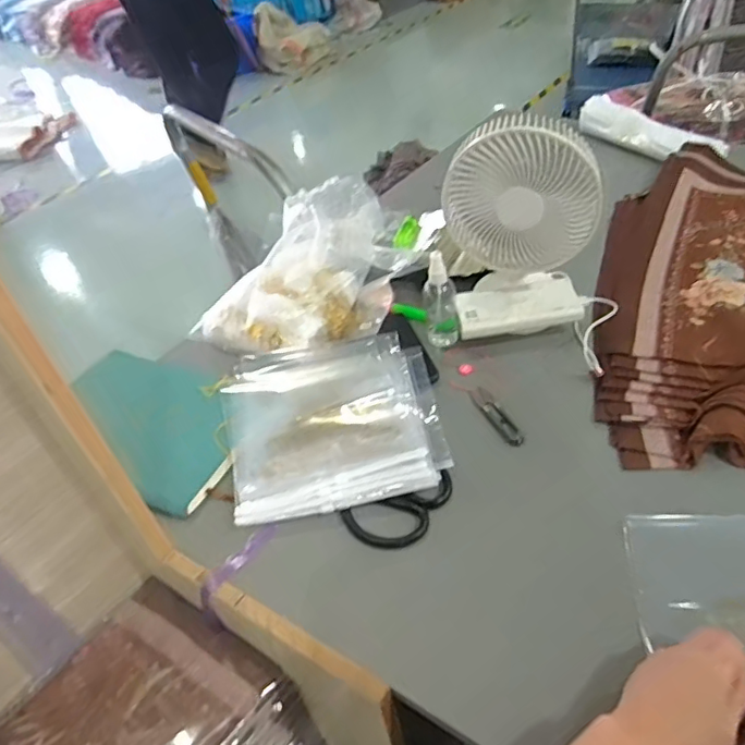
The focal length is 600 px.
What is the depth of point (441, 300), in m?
0.754
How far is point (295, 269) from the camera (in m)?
0.766
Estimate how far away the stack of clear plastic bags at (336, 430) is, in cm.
69.3
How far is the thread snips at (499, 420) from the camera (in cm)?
70.7
